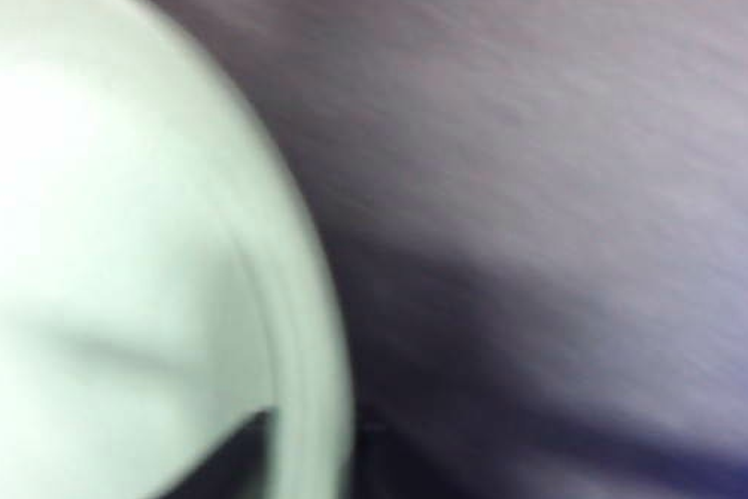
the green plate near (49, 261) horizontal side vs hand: left
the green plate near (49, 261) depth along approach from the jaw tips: 46 mm
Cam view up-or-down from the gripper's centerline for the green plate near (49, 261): up
